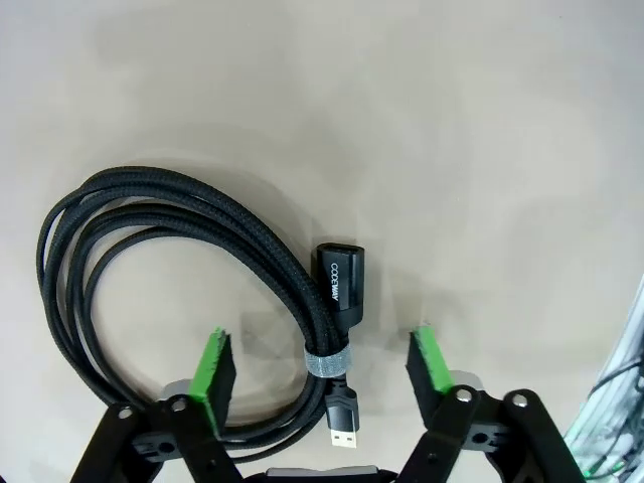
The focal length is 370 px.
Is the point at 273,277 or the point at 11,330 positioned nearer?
the point at 273,277

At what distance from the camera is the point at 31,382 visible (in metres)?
0.187

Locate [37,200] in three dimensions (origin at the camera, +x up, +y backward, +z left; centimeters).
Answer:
(2.3, -13.8, 13.6)

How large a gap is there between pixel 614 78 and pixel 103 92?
0.215m

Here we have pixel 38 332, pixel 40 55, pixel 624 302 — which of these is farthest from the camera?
pixel 38 332

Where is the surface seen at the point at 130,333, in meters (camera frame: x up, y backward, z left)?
(-0.042, -0.162, 0.095)

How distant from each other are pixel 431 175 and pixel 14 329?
0.252 m

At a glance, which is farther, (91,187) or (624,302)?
(624,302)

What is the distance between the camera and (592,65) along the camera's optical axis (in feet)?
0.351

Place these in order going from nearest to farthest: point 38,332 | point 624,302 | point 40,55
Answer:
point 40,55 → point 624,302 → point 38,332

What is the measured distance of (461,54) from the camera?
0.112 meters

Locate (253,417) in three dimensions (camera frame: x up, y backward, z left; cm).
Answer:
(-8.9, -17.7, 3.6)

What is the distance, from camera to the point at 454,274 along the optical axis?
0.143 metres

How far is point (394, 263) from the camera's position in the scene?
0.466 feet

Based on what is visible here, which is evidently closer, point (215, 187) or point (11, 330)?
point (215, 187)

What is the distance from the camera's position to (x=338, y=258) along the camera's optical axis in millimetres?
130

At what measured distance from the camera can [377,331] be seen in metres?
0.154

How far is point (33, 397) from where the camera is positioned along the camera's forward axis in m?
0.194

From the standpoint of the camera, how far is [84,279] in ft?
0.496

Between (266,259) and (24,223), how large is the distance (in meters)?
0.133

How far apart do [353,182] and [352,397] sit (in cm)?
8.8

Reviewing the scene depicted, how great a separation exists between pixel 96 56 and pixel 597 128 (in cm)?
21.0

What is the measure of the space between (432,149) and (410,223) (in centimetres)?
2.9
